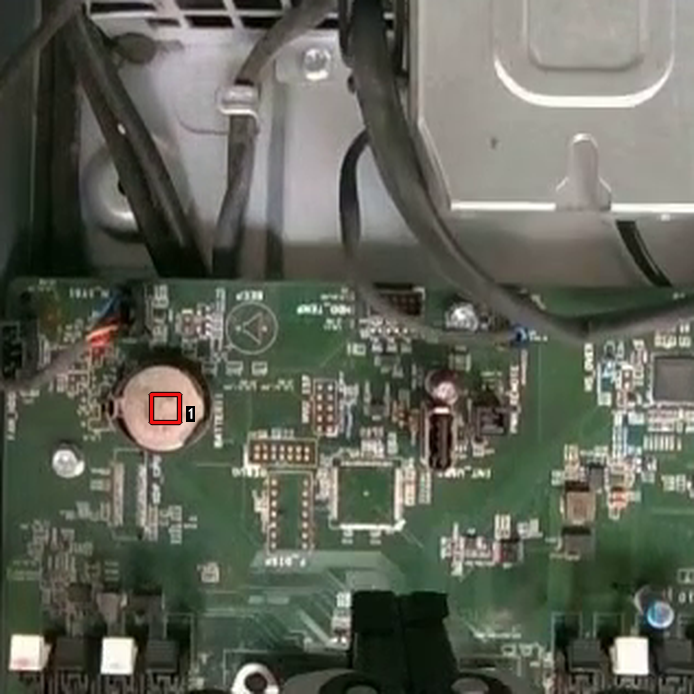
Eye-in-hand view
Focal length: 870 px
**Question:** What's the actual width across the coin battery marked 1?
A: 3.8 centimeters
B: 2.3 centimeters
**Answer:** B

